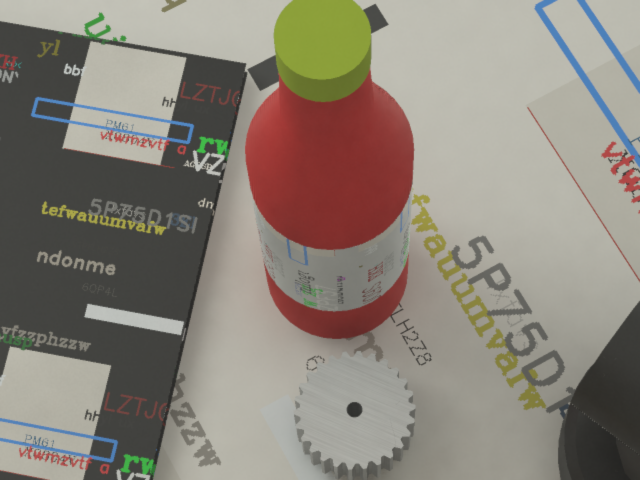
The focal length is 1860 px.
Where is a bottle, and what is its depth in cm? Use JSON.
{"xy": [331, 176], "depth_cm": 62.6}
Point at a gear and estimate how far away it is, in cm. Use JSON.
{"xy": [348, 399], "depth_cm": 74.4}
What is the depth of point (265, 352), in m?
0.78
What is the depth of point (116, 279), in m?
0.78
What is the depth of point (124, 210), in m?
0.79
